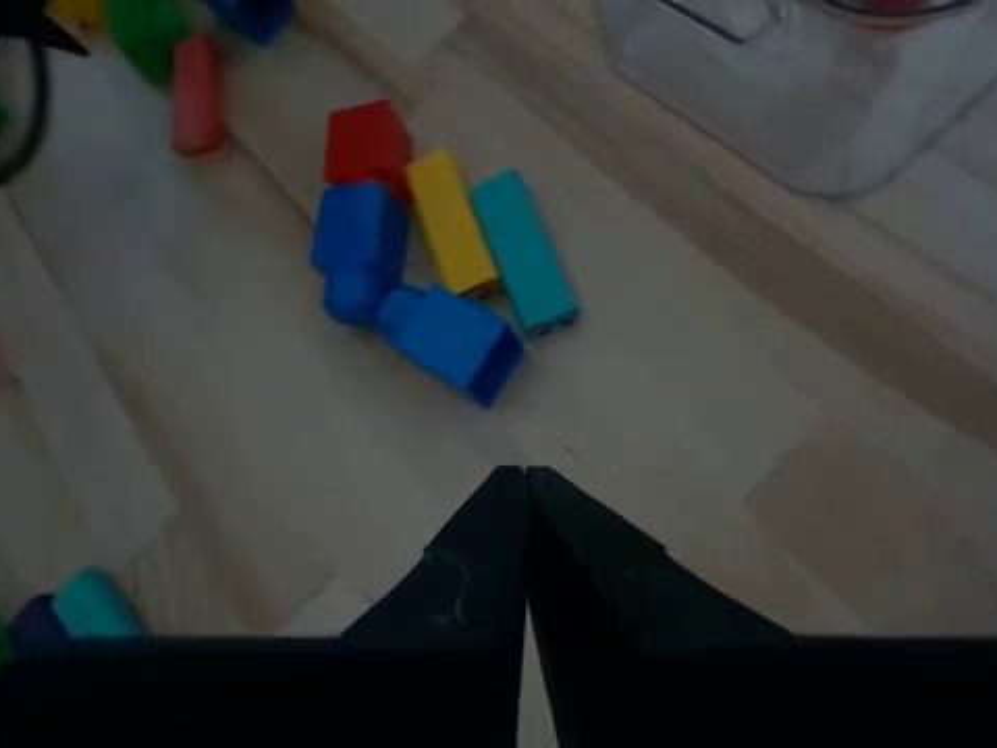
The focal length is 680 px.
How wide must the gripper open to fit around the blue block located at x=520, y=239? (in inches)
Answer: 1.0 in
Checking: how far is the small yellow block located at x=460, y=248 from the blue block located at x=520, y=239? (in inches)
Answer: 1.1 in
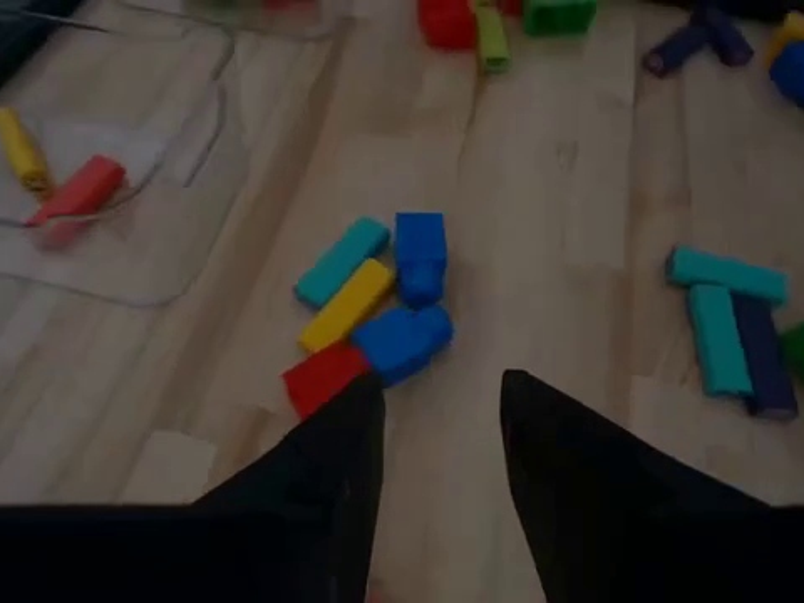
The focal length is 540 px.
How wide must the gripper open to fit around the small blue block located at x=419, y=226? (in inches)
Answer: 1.2 in
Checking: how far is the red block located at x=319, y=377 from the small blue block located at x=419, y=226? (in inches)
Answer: 4.7 in
